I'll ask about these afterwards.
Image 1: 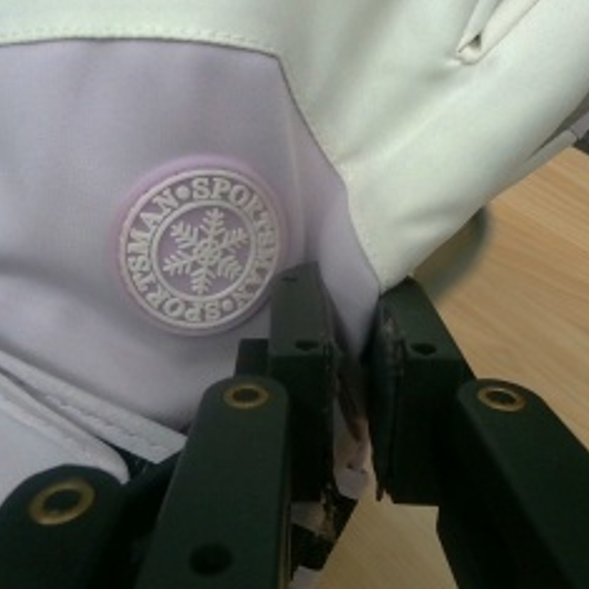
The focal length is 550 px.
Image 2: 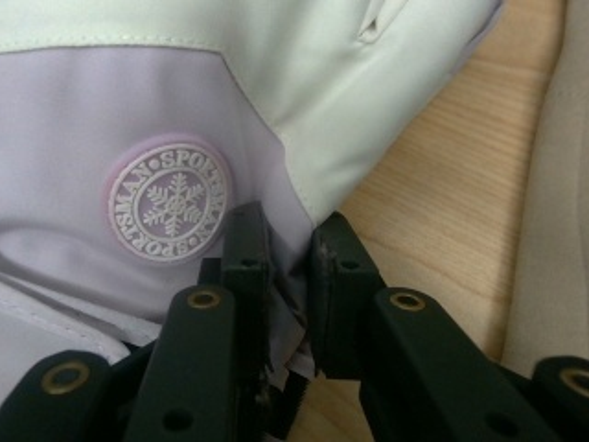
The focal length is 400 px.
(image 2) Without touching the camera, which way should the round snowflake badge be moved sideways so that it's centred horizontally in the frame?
right

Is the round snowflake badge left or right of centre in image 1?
left

